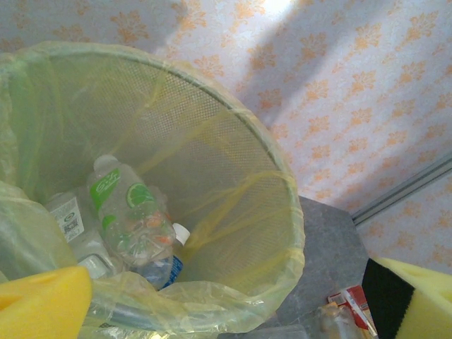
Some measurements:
In standard image pixel coordinates, would the check x(the blue label at x=178, y=265) > x(the green-and-white label at x=102, y=188) pass?
Yes

The gripper is over the white cap at x=104, y=159 and must go to the blue label at x=178, y=265. Which way across the image should it move, left or right?
Right

